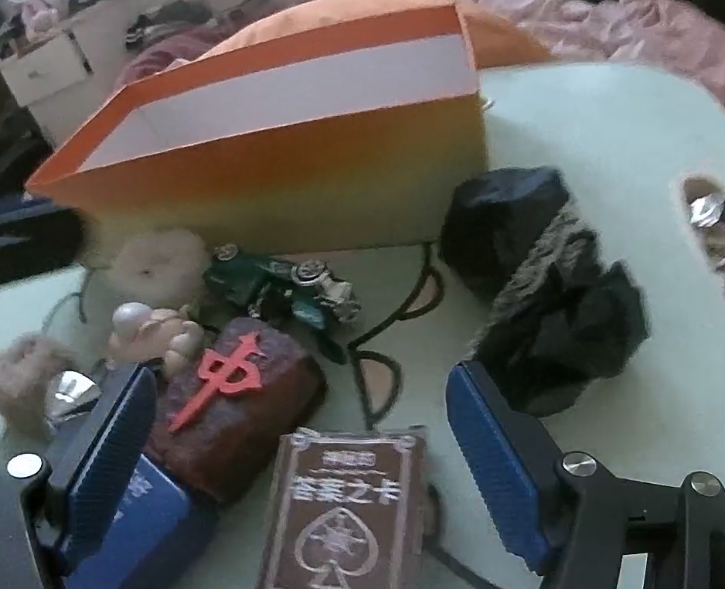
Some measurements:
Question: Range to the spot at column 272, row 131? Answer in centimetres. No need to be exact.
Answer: 17 centimetres.

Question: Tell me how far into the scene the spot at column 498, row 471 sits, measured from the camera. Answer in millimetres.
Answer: 86 millimetres.

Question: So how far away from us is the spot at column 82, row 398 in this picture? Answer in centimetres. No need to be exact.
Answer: 17 centimetres.

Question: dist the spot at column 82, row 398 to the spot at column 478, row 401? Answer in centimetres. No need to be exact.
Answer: 15 centimetres.

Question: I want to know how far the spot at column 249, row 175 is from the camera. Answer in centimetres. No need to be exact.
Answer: 19 centimetres.

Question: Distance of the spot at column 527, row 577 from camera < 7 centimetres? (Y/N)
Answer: N.

